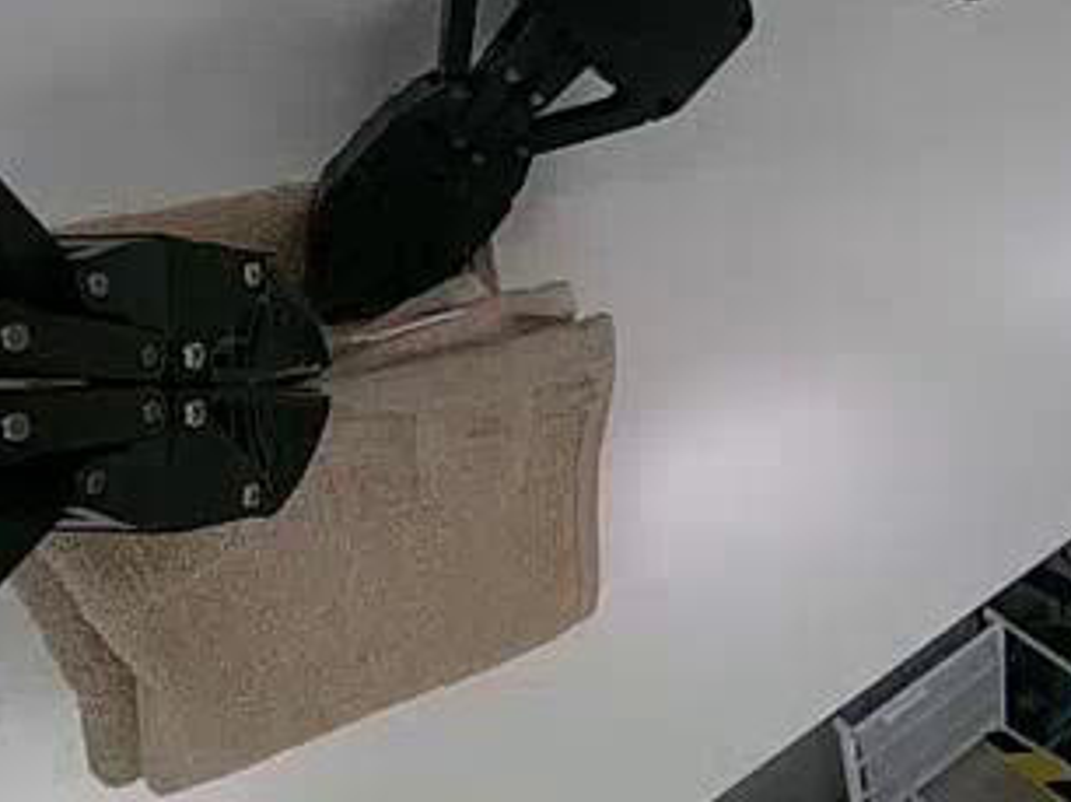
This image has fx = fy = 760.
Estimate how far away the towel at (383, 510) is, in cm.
27.4
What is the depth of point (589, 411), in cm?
31.9
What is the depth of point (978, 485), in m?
0.514
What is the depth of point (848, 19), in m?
0.363
